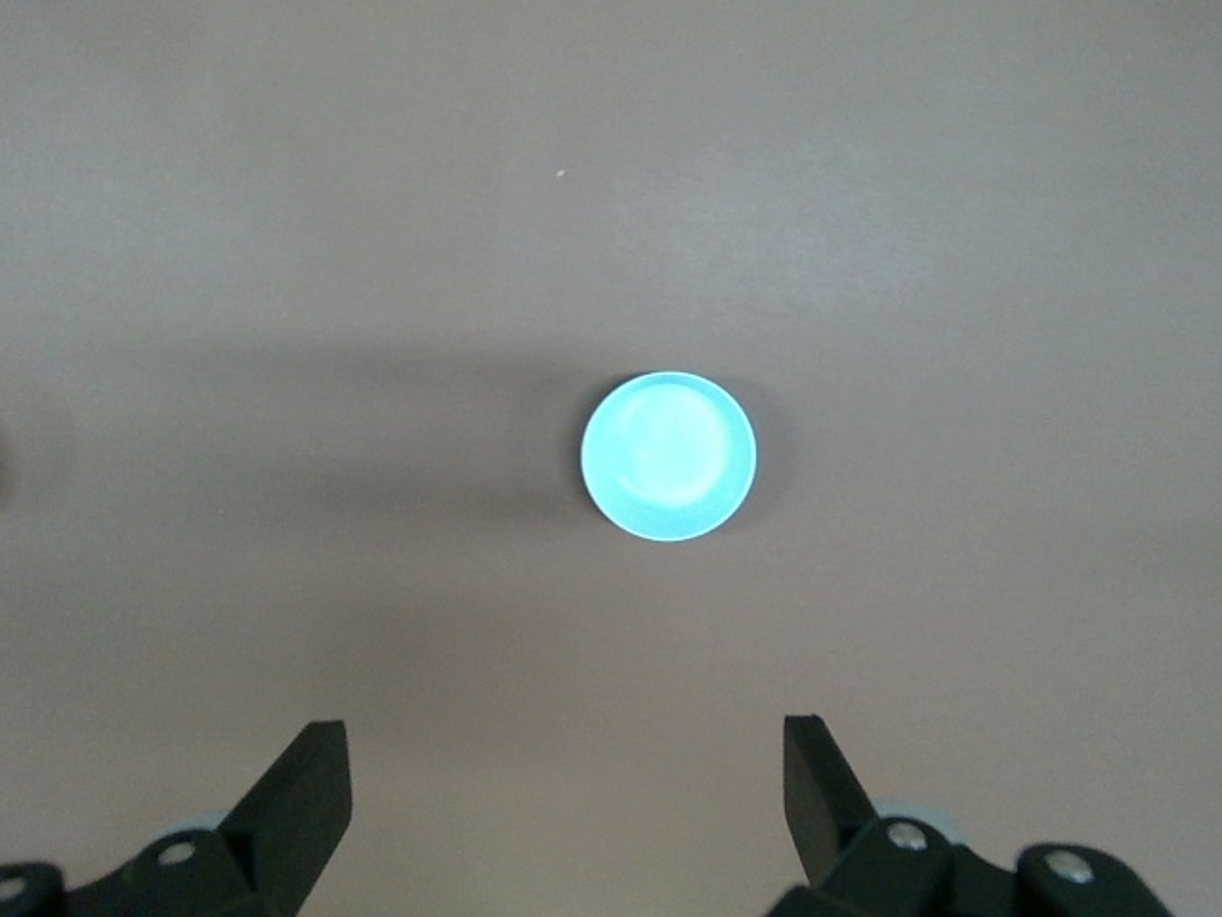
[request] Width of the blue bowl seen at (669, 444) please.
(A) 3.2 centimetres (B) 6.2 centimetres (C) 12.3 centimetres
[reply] C
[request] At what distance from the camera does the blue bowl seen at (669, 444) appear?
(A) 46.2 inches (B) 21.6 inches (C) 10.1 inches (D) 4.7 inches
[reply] B
